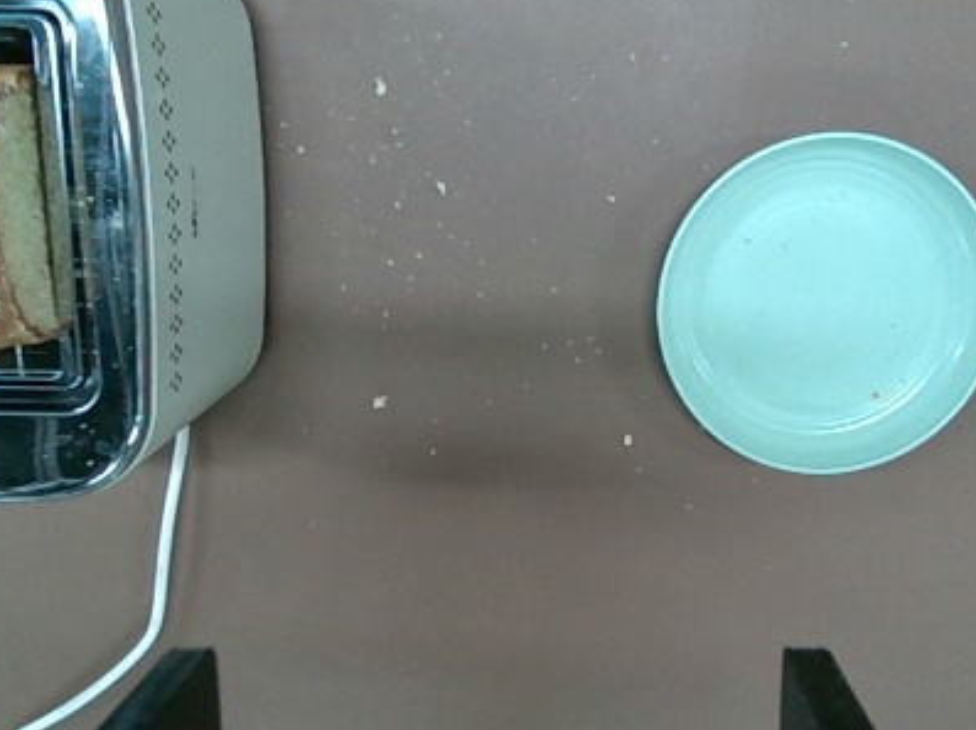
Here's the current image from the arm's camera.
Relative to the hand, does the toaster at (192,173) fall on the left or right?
Left.

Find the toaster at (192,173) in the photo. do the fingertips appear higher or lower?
Lower.

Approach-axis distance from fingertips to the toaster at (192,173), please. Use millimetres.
271 millimetres.

